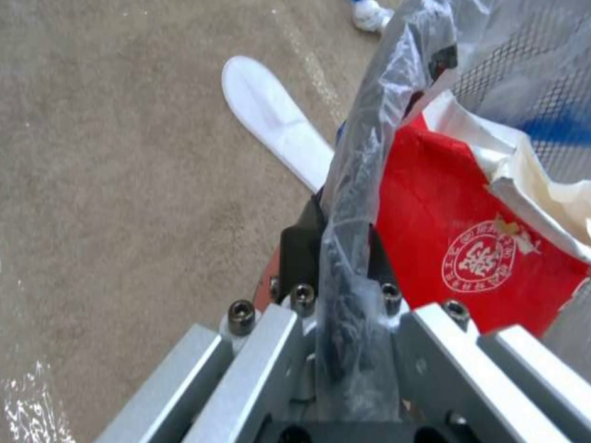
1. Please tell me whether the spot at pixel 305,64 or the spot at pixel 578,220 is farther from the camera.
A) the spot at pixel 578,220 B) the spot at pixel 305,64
B) the spot at pixel 305,64
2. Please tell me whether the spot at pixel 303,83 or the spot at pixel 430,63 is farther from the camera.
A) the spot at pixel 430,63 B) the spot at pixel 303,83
B) the spot at pixel 303,83
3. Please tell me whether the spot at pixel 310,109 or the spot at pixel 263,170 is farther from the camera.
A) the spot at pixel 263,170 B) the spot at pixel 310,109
B) the spot at pixel 310,109
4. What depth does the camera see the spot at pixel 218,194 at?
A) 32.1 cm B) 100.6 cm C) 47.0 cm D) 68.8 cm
C) 47.0 cm
